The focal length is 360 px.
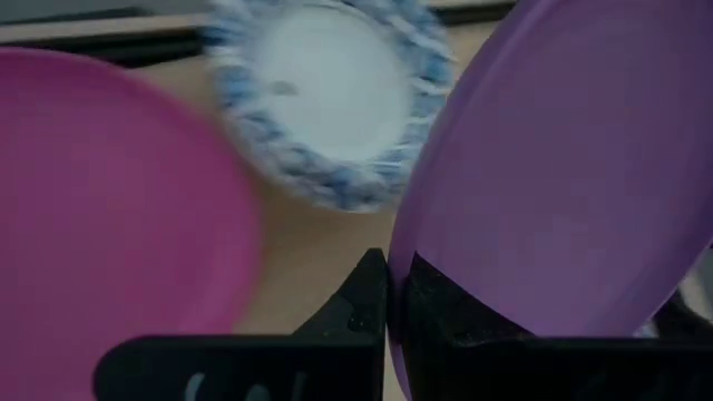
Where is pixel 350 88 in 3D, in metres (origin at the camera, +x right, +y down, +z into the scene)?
(-0.007, -0.095, 0.295)

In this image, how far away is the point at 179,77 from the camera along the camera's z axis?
0.267m

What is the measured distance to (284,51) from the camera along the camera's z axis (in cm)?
26.5

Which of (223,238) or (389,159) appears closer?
(223,238)

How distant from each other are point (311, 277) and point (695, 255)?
0.228 meters

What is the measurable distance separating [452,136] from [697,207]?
0.174 meters

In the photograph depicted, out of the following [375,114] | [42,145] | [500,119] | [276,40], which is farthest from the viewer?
[375,114]

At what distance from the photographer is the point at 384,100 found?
303 mm

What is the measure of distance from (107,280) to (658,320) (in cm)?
75.0

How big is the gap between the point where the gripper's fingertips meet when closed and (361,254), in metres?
0.186

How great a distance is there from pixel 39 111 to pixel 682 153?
1.025 feet

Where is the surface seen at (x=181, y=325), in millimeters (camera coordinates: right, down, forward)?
(-104, 71, 210)

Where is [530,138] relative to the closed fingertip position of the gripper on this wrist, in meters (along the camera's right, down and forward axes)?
(0.046, -0.041, 0.007)

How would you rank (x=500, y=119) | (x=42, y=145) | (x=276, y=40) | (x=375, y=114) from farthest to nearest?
(x=375, y=114)
(x=276, y=40)
(x=42, y=145)
(x=500, y=119)

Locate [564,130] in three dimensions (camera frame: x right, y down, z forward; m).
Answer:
(0.070, -0.025, 0.123)

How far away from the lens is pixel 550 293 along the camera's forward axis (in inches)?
6.15

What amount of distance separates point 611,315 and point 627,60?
12.9 cm

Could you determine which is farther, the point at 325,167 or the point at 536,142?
the point at 325,167

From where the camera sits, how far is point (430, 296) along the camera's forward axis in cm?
7.3

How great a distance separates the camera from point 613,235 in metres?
0.163

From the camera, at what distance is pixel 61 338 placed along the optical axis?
0.185 metres

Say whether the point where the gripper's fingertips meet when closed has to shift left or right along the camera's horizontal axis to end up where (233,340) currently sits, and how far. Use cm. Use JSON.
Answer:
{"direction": "left", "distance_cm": 2.3}

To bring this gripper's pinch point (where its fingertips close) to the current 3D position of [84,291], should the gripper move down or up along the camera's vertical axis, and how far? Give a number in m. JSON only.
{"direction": "down", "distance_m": 0.028}

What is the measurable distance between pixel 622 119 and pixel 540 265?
0.063m

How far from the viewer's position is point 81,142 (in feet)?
0.654

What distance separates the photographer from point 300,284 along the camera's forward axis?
26.7cm

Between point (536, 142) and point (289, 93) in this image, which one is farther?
point (289, 93)
